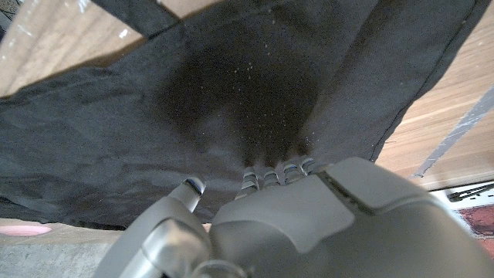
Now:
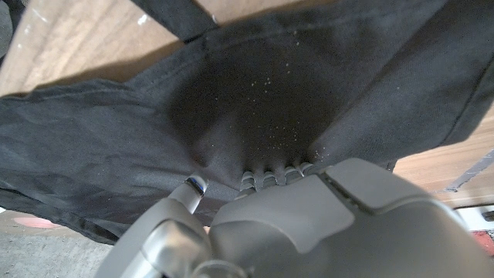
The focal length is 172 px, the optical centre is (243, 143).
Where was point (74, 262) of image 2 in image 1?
[61, 270]
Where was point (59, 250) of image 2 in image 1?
[44, 258]
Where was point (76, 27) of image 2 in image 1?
[60, 40]
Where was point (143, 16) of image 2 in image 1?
[125, 30]
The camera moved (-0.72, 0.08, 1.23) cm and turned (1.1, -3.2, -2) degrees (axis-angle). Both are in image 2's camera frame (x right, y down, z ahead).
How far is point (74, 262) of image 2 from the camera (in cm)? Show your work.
In image 1: (61, 270)
Lens distortion: small, but non-square pixels can throw off triangulation
Depth by eye ≈ 84.2 cm
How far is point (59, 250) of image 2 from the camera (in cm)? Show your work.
In image 1: (44, 258)
Lens distortion: small, but non-square pixels can throw off triangulation
Depth by eye ≈ 82.0 cm
